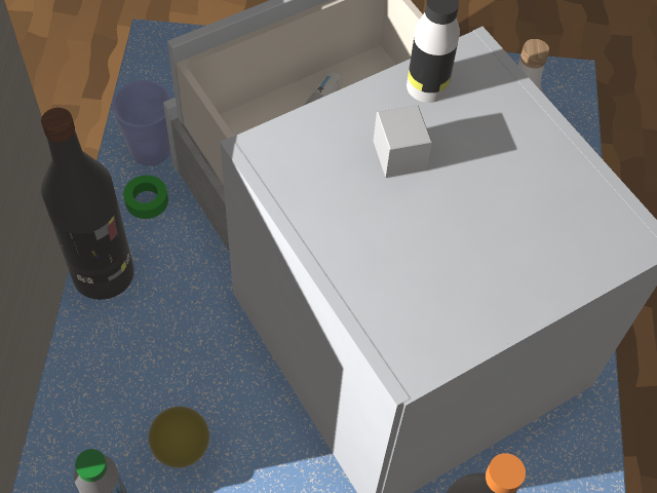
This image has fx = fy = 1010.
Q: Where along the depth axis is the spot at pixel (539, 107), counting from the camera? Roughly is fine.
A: roughly 40 inches
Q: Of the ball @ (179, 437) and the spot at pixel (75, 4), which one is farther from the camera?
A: the spot at pixel (75, 4)
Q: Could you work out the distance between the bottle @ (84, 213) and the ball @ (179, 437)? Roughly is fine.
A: roughly 10 inches
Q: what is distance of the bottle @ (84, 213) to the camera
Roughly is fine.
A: roughly 42 inches
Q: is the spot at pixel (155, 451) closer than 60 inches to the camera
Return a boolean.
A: true
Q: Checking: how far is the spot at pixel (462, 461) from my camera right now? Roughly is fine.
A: roughly 45 inches
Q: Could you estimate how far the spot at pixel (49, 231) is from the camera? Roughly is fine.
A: roughly 72 inches
